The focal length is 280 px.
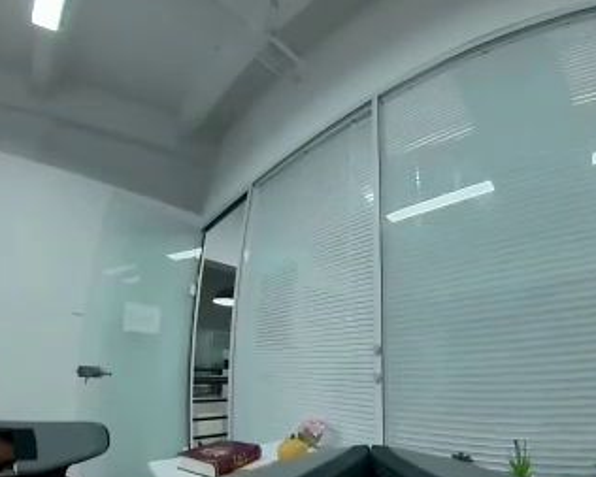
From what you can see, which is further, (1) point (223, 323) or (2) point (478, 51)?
(1) point (223, 323)

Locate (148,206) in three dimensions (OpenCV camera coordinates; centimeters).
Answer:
(-133.3, -31.8, 258.6)

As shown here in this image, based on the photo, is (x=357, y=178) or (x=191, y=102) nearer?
(x=357, y=178)

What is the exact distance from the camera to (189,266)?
8.538 feet

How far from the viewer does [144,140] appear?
2.877 metres

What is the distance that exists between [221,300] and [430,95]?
2.350 metres

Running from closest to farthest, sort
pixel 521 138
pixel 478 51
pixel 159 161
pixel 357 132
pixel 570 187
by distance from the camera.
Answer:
1. pixel 570 187
2. pixel 521 138
3. pixel 478 51
4. pixel 357 132
5. pixel 159 161

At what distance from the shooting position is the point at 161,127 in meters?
3.016

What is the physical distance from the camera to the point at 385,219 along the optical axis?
3.496ft

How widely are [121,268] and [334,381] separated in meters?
1.987

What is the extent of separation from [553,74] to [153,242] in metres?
2.762

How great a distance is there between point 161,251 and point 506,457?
2675 millimetres

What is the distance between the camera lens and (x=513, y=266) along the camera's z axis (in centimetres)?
63.5

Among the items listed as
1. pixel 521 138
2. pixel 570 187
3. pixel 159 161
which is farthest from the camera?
pixel 159 161

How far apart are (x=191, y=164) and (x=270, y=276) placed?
205.0cm

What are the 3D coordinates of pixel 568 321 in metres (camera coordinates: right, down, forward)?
(0.647, 0.170, 0.471)

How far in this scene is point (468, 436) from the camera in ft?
1.807

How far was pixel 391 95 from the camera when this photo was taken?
130.9 cm

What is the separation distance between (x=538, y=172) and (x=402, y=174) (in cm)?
50.5

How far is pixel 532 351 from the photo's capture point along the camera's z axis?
51.4 cm

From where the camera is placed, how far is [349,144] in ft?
4.713

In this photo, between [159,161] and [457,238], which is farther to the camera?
[159,161]

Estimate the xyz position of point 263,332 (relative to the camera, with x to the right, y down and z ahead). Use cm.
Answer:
(-19.7, 48.6, 147.3)
